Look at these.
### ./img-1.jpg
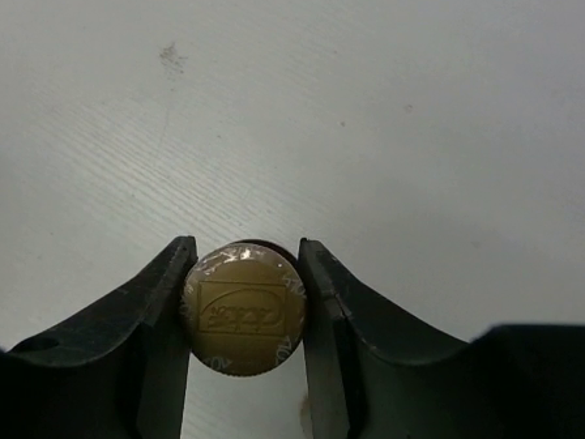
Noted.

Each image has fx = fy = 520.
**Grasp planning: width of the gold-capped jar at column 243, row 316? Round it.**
~3 centimetres.

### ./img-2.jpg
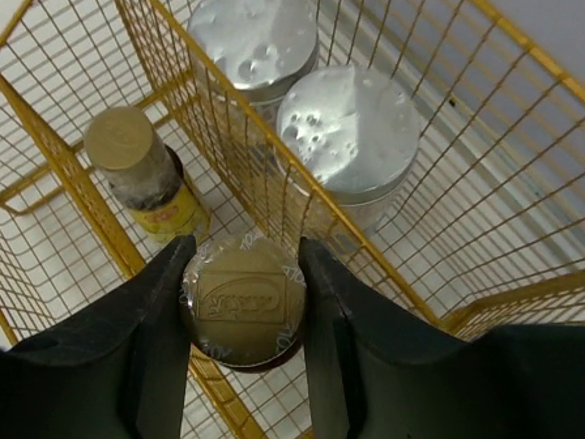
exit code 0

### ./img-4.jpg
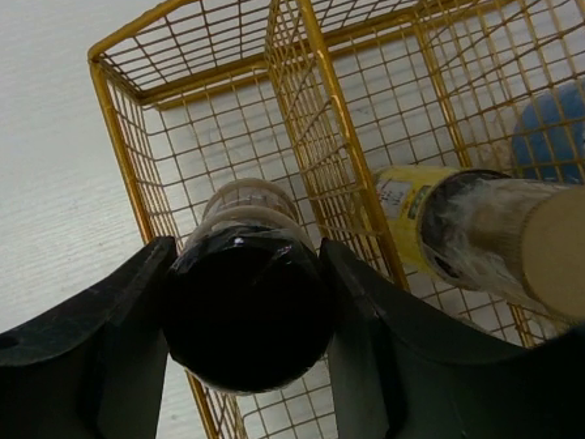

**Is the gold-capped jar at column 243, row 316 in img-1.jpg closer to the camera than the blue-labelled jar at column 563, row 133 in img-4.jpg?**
Yes.

